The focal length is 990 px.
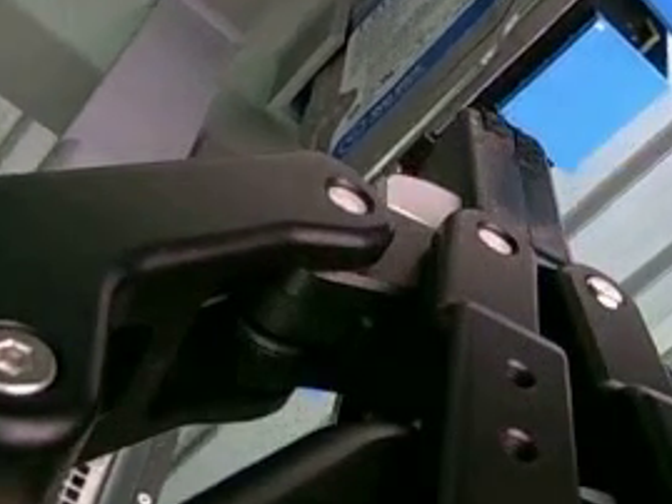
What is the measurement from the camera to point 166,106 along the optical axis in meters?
0.274

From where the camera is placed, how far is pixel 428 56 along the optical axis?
0.724ft

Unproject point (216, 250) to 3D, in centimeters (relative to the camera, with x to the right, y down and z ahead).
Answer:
(-1.2, 0.0, 9.9)

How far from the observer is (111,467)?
14.60 inches

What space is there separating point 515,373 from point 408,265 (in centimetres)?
2.7

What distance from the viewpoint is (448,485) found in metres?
0.078

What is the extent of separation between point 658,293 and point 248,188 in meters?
0.315

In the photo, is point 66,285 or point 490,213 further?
point 490,213

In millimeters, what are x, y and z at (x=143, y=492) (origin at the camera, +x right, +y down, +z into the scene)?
(-67, 84, 353)

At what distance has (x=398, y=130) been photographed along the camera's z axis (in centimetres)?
20.6

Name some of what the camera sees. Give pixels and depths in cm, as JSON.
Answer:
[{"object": "disk", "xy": [455, 23], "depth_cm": 21.9}]

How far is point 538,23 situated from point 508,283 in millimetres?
82

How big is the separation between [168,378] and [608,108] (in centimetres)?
10.8

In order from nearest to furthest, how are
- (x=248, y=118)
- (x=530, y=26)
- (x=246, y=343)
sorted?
(x=246, y=343) < (x=530, y=26) < (x=248, y=118)

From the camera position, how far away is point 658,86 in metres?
0.177

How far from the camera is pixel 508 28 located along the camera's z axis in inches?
7.46

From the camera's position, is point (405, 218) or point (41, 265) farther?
point (405, 218)

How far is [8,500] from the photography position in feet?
0.242
